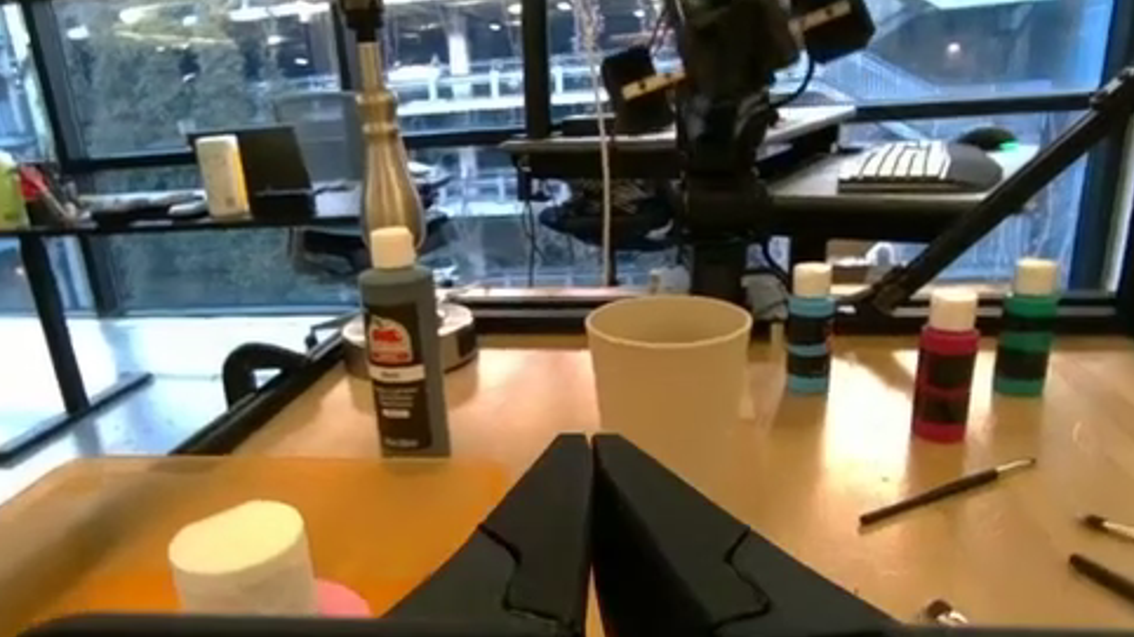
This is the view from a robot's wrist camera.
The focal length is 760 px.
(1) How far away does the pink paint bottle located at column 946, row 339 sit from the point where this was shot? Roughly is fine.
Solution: 49 cm.
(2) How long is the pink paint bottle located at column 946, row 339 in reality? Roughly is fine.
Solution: Somewhere around 10 cm.
